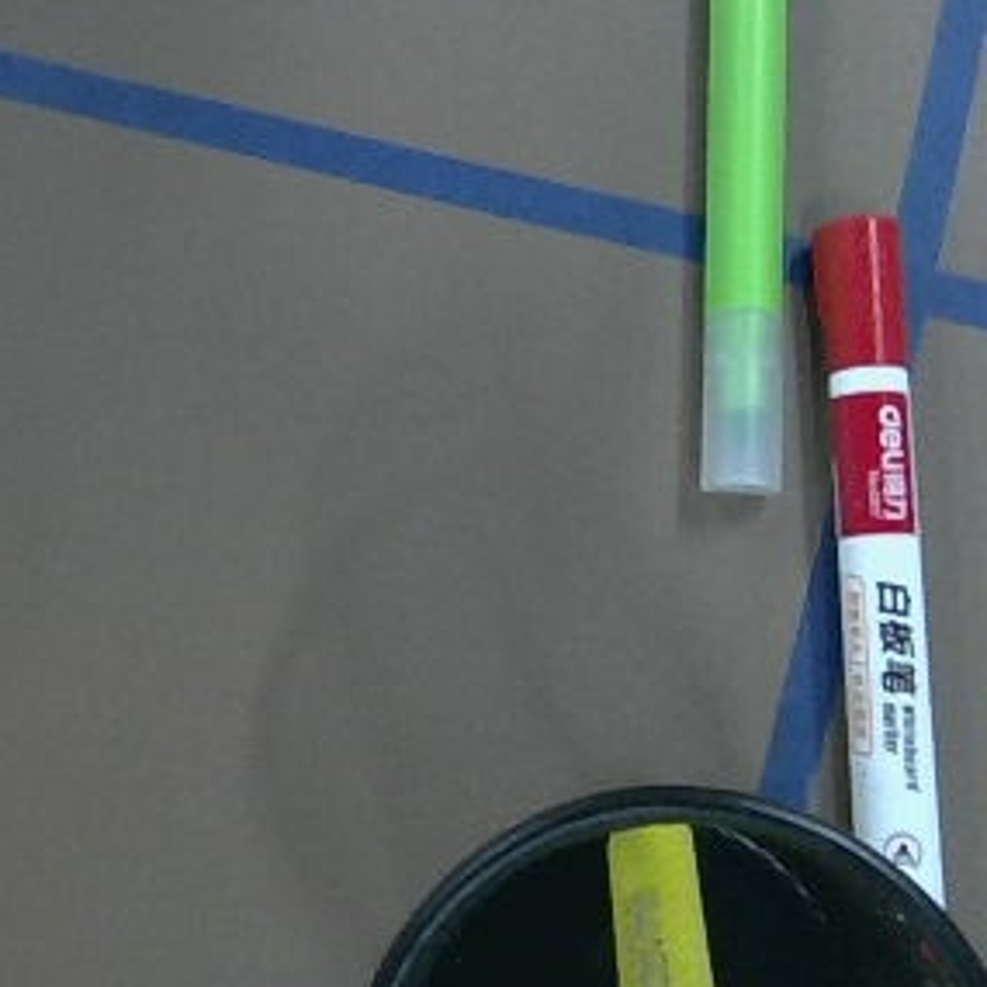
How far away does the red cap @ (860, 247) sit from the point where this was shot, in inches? approx. 12.4 inches
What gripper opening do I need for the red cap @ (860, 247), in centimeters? approx. 1.6 centimeters
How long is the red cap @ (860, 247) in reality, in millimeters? approx. 30 millimeters
